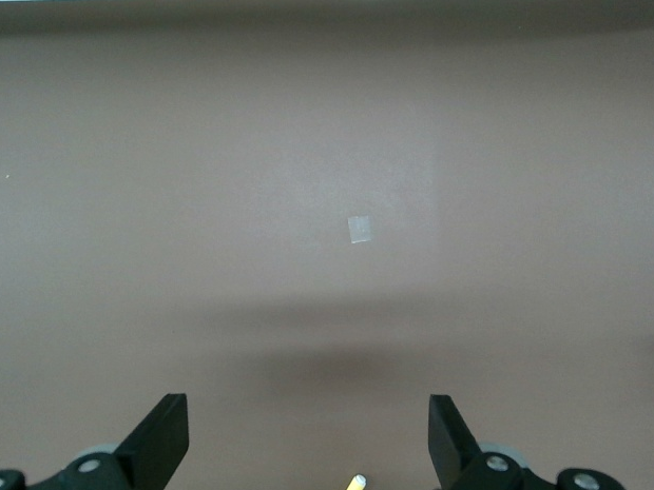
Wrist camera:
Can you estimate how far point column 249, row 300 is from point column 174, row 89?
Options: 10 inches | 19 inches
10 inches

How far away does point column 27, row 183 sit from the point where this was shot?
Options: 33 inches | 19 inches
19 inches

How far from the camera would you say point column 249, row 300 is?
Options: 19 inches | 11 inches
19 inches

Checking: how far is point column 588, row 135 from my camera right now?
Options: 28 inches | 18 inches
18 inches

Find the real distance, not the image one, between point column 482, row 94 and point column 557, row 72. No need to be exact.
4 inches

From where this photo was taken, how far away is point column 333, row 261?
Options: 19 inches | 40 inches | 13 inches | 28 inches
19 inches

Give me the range from the camera to point column 174, row 89.
Options: 9 inches | 4 inches | 19 inches | 40 inches
19 inches

Point column 557, row 72 — depth?
Options: 12 inches | 18 inches | 5 inches | 7 inches
18 inches

